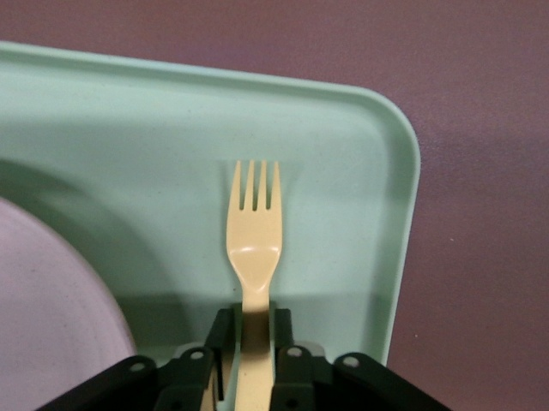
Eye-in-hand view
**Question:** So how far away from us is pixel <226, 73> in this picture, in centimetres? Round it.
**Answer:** 14 cm

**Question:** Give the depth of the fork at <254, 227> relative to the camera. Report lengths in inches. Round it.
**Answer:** 6 in

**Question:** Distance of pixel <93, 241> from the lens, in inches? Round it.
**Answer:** 6 in

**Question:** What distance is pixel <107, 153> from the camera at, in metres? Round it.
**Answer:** 0.14 m

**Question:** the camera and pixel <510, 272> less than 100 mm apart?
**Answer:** No

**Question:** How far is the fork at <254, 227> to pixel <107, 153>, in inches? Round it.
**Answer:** 3 in

